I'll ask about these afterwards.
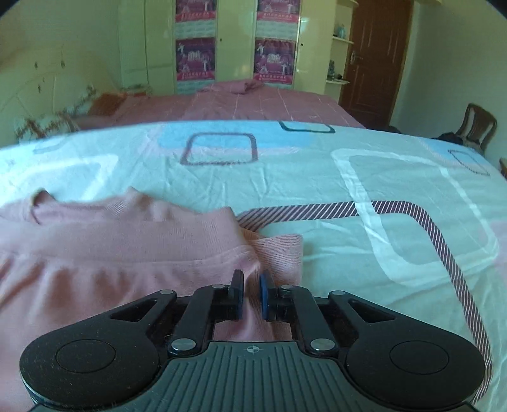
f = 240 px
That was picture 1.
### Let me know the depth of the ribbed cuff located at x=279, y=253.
188mm.

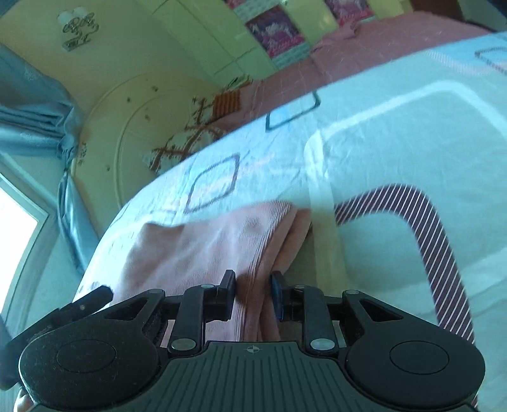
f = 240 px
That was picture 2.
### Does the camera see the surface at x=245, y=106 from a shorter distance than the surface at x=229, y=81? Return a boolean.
True

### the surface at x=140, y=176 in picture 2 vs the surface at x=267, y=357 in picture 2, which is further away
The surface at x=140, y=176 in picture 2.

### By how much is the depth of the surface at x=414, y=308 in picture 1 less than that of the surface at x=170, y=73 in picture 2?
1323mm.

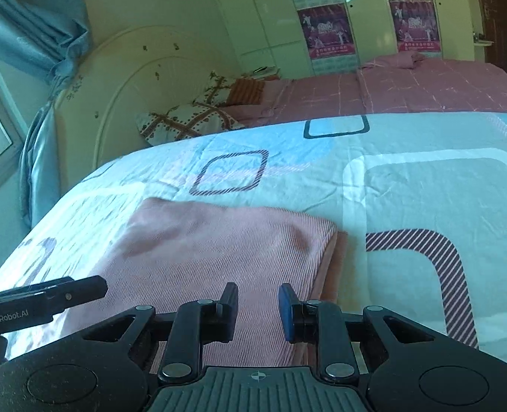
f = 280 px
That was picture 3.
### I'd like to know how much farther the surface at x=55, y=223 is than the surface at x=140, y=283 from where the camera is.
243mm.

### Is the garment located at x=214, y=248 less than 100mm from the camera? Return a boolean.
False

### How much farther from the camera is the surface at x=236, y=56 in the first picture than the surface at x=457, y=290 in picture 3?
1655mm.

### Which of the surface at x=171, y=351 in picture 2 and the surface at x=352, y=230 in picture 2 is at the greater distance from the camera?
The surface at x=352, y=230 in picture 2.

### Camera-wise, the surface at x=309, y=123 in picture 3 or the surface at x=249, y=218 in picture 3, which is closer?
The surface at x=249, y=218 in picture 3.

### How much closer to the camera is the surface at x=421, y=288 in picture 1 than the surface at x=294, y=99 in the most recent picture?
1258mm.

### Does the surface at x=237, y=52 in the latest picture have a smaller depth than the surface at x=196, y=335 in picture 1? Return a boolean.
False

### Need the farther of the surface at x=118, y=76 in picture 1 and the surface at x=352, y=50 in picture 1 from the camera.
The surface at x=352, y=50 in picture 1.

